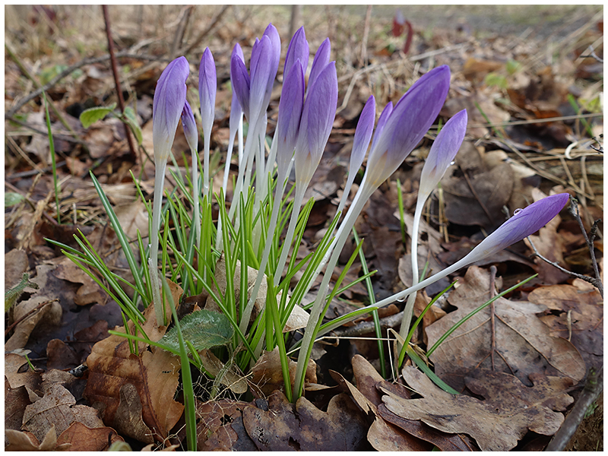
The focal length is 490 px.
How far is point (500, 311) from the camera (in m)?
0.20
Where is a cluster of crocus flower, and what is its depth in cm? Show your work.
Position in the image: (307, 152)
Edge pixels: (155, 106), (550, 219)
Size in the image = √((550 − 155)² + (219 − 106)²) = 411 px
True size ≈ 12.1 cm
Distance from the camera = focal length × true size / size in the image = 490 × 12.1 / 411 = 14.4 cm
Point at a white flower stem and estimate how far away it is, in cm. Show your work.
Position in the image: (154, 241)
Edge pixels: (157, 163), (157, 323)
Size in the image = 323 − 163 = 160 px
True size ≈ 5.1 cm
Distance from the camera = focal length × true size / size in the image = 490 × 5.1 / 160 = 15.6 cm
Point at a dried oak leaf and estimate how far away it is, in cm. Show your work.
Position in the image: (487, 413)
Edge pixels: (382, 400), (571, 401)
Size in the image = √((571 − 382)² + (401 − 400)²) = 189 px
True size ≈ 6.3 cm
Distance from the camera = focal length × true size / size in the image = 490 × 6.3 / 189 = 16.3 cm
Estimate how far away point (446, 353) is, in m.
0.19
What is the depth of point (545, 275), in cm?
23.6
